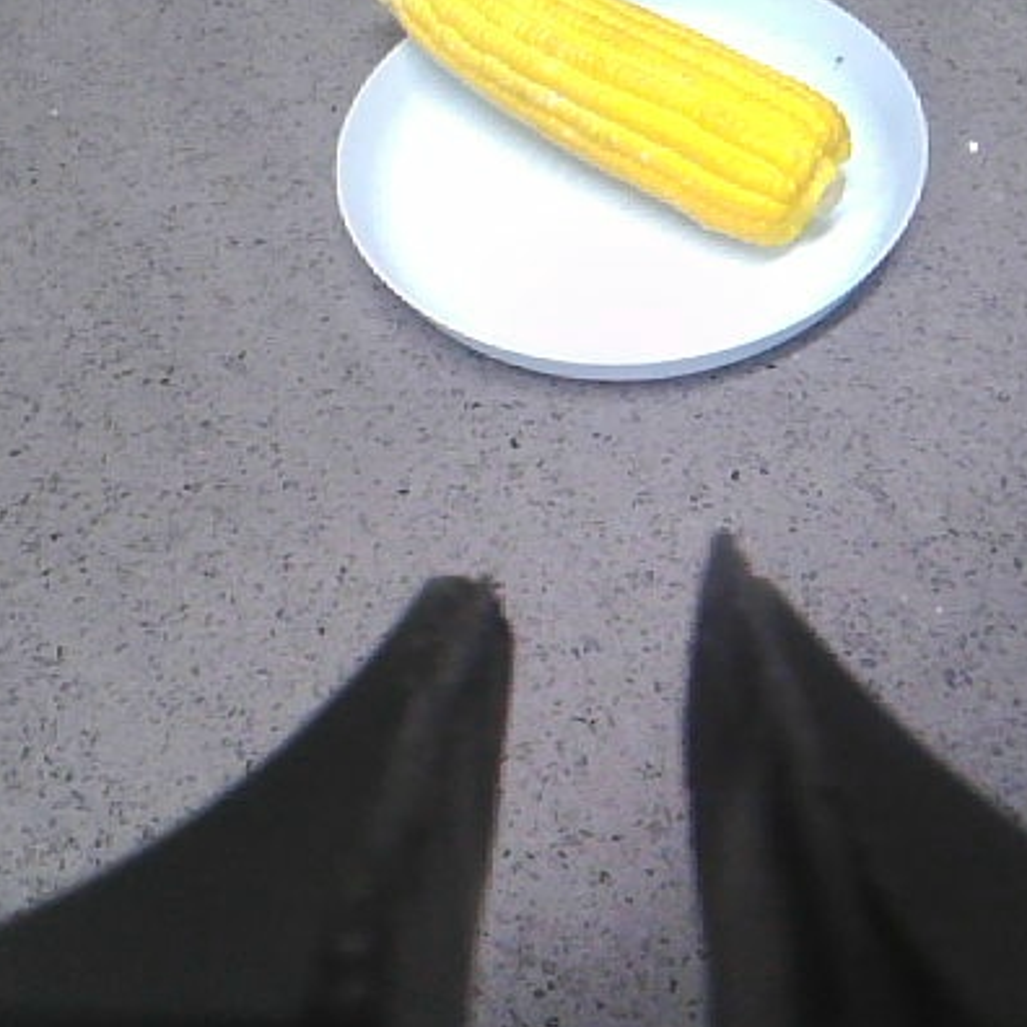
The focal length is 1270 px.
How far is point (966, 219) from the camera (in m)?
0.396
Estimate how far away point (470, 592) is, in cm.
11.2
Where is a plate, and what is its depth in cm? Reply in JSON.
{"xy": [527, 252], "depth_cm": 39.3}
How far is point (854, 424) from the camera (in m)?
0.351
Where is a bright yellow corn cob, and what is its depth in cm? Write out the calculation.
Location: (647, 97)
Edge pixels: (561, 142), (631, 3)
Span in pixels = √((631 - 561)² + (142 - 3)²) = 156 px
Physical span ≈ 4.8 cm
Depth = focal length × physical span / span in pixels = 1270 × 4.8 / 156 = 39.1 cm
